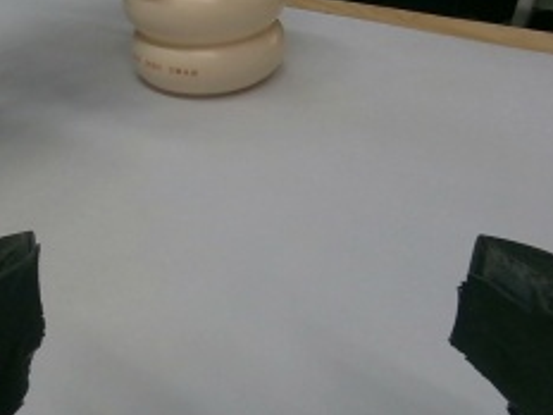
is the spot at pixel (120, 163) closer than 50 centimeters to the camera Yes
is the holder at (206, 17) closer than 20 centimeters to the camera No
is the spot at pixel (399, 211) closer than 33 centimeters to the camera Yes
